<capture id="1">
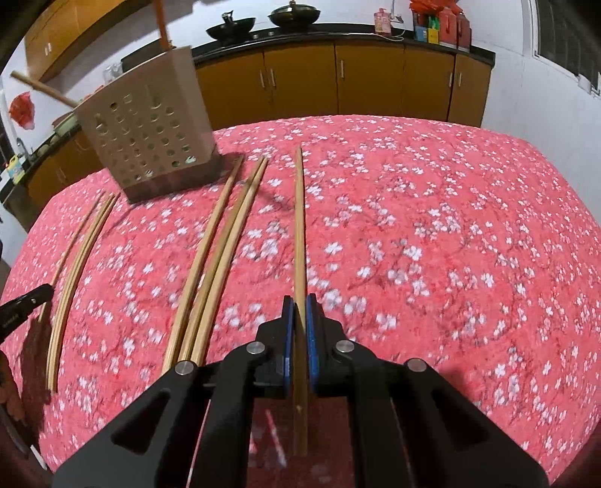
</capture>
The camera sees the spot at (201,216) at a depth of 189 mm.
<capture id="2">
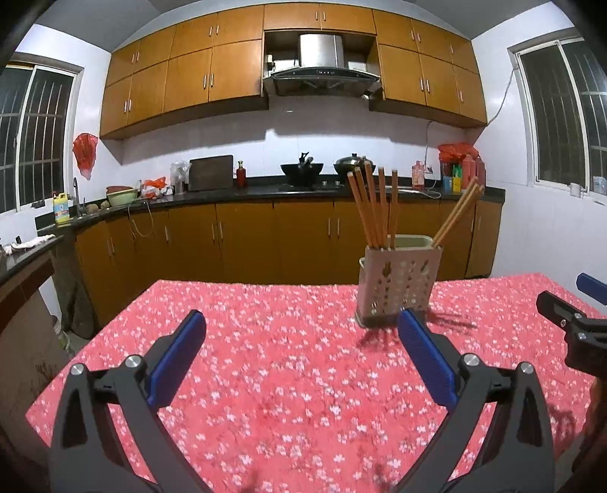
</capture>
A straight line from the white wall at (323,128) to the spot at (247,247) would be 1184 mm long.
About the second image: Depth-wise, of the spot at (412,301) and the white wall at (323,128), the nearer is the spot at (412,301).
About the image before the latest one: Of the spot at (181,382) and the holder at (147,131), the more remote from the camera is the holder at (147,131).
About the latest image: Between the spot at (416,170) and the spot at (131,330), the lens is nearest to the spot at (131,330).
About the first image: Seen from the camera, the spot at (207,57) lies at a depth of 852 mm.
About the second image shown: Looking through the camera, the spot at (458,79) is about 1297 mm away.
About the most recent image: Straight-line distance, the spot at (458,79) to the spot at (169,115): 2503 mm.
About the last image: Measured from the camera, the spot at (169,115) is 1446 mm away.
